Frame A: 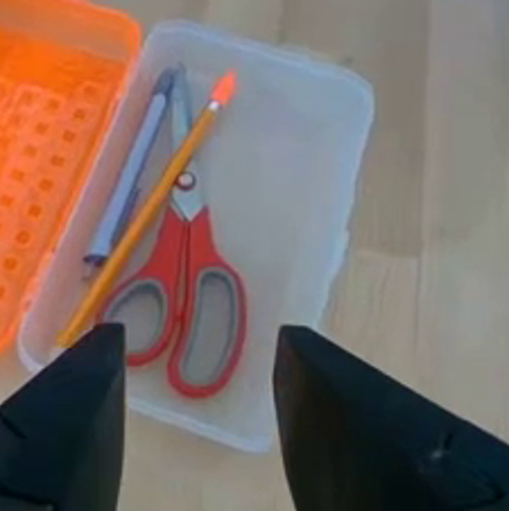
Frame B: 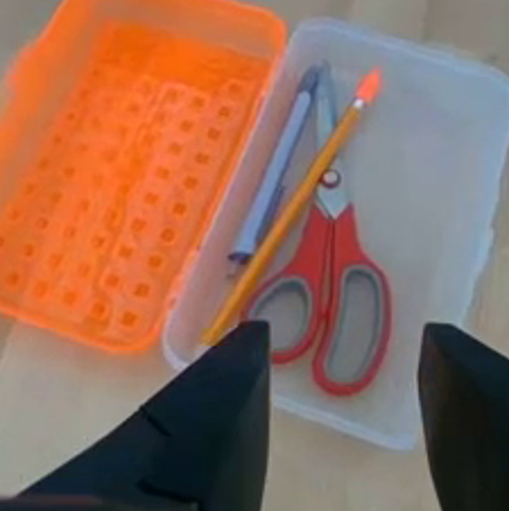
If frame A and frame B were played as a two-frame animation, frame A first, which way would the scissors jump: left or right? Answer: Right
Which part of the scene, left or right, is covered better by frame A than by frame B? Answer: Right
